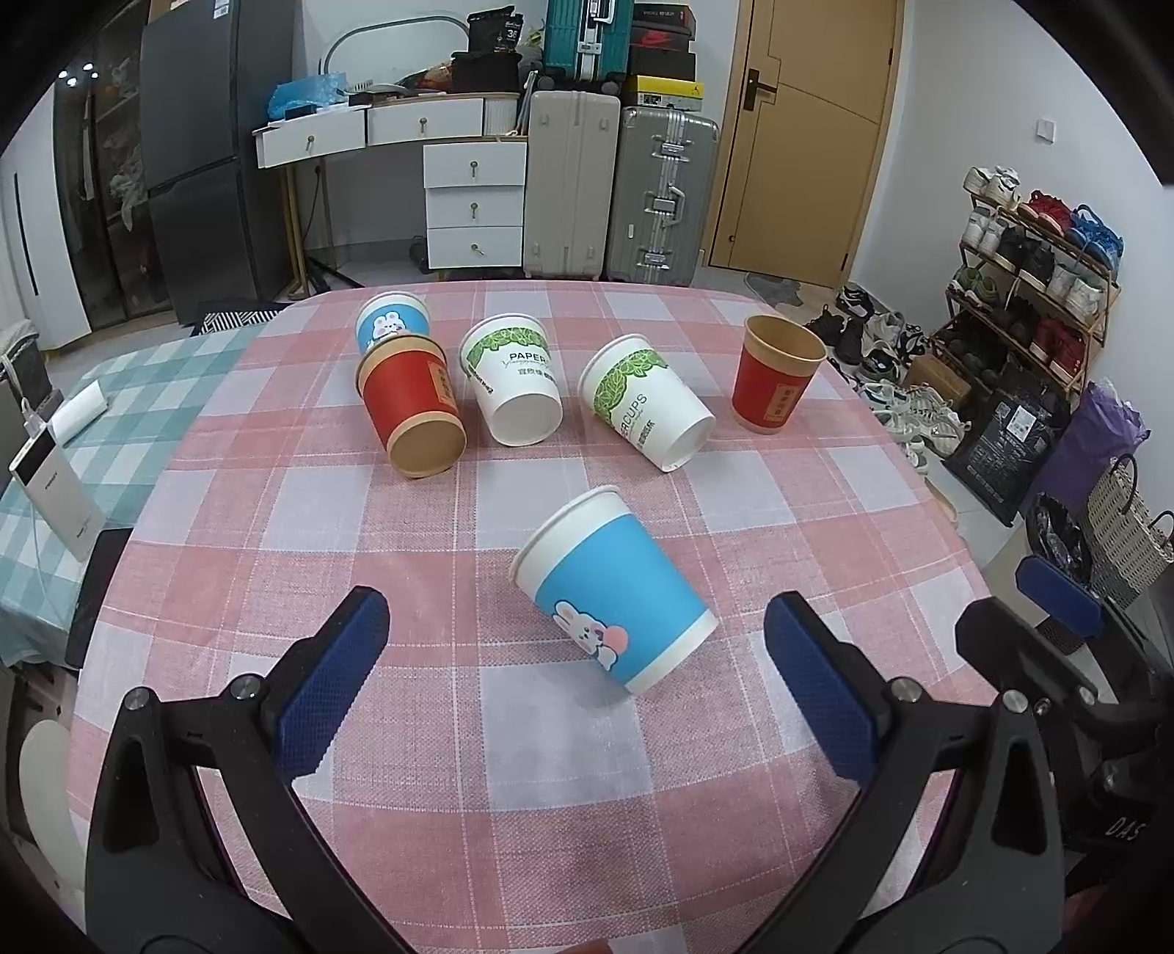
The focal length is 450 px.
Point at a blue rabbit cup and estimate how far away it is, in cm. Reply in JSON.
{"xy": [618, 591], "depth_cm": 18.6}
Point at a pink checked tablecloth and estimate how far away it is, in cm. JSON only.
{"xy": [514, 734], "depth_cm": 18.6}
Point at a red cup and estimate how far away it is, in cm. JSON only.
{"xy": [413, 408], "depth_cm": 27.0}
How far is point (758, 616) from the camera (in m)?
0.243
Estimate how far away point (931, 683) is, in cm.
20.1
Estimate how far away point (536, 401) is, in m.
0.301
